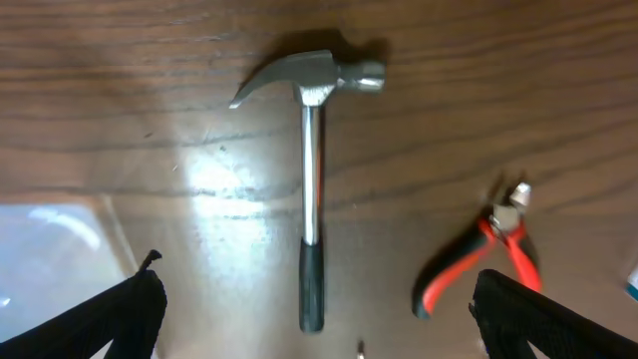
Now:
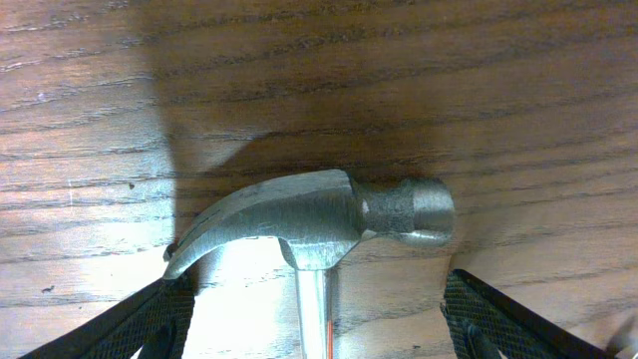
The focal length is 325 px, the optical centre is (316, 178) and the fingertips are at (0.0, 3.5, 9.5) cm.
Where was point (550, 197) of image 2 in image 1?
[443, 79]
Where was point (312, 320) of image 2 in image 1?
[308, 143]
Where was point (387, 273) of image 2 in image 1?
[359, 130]
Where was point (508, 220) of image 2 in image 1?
[423, 95]
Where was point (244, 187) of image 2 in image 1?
[279, 57]
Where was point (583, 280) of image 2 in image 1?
[472, 140]
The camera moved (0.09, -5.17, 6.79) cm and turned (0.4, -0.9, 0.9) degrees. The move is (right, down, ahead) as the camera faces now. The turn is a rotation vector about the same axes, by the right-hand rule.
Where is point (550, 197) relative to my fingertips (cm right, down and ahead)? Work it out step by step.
In image 1: (443, 79)
Lens distortion: small
Corrected for the turn = (443, 79) rotated by (-0.4, 0.9, -0.9) degrees = (447, 79)
Parallax in y = 79 - 197 = -118 px
Pixels from centre = 79 - 178 = -99 px
Depth = (focal length · move down - pixels from centre · move ahead) / parallax = (325 · (-5.17) - (-99) · 6.79) / (-118) = (-1680.25 - (-672.21)) / (-118) = -1008.04 / (-118) = 8.5 cm
Right of the camera = (x - centre x) · depth / focal length = (550 - 316) · 8.5 / 325 = 6.1 cm
Down from the camera = (y - centre y) · depth / focal length = (197 - 178) · 8.5 / 325 = 0.5 cm
Offset = (right, down, depth) - fingertips = (6.1, 0.5, 8.5) - (0.0, 3.5, 9.5) = (6.1, -3.0, -1.0) cm
Would closing now pinch that exact spot? no
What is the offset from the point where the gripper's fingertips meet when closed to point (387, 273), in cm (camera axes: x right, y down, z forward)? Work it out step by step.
In image 1: (359, 130)
Lens distortion: small
Corrected for the turn = (359, 130) rotated by (-0.4, 0.9, -0.9) degrees = (363, 132)
Parallax in y = 132 - 273 = -141 px
Pixels from centre = 132 - 178 = -46 px
Depth = (focal length · move down - pixels from centre · move ahead) / parallax = (325 · (-5.17) - (-46) · 6.79) / (-141) = (-1680.25 - (-312.34)) / (-141) = -1367.91 / (-141) = 9.7 cm
Right of the camera = (x - centre x) · depth / focal length = (387 - 316) · 9.7 / 325 = 2.1 cm
Down from the camera = (y - centre y) · depth / focal length = (273 - 178) · 9.7 / 325 = 2.8 cm
Offset = (right, down, depth) - fingertips = (2.1, 2.8, 9.7) - (0.0, 3.5, 9.5) = (2.1, -0.7, 0.2) cm
Would closing now pinch that exact spot? maybe
